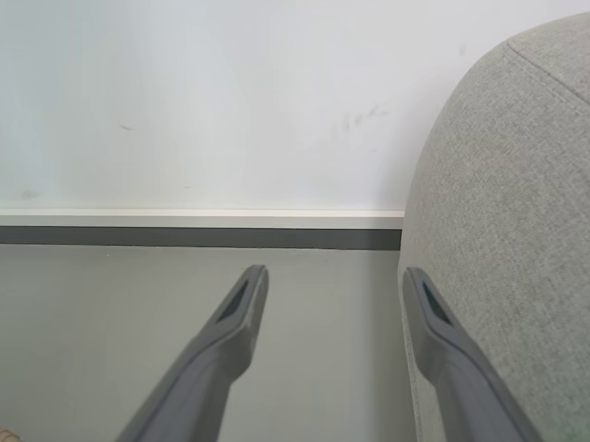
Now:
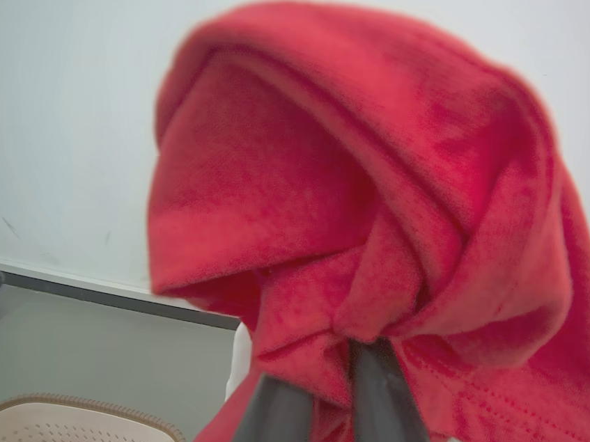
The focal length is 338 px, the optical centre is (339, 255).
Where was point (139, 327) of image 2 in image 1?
[22, 251]
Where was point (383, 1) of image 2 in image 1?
out of view
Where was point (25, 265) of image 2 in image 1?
out of view
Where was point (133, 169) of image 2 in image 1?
out of view
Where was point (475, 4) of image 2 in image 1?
out of view
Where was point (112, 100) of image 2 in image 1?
out of view
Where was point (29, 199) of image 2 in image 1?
out of view
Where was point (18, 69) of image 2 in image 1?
out of view
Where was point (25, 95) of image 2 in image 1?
out of view
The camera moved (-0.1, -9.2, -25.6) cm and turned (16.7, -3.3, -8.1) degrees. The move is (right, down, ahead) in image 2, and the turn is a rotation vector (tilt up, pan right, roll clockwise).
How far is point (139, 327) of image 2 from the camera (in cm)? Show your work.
Match in image 1: (22, 251)
Lens distortion: too large to triangulate
Depth by eye ≈ 77.6 cm
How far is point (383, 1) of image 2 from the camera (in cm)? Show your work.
Match in image 1: out of view, so can't triangulate
Depth by eye ≈ 45.8 cm
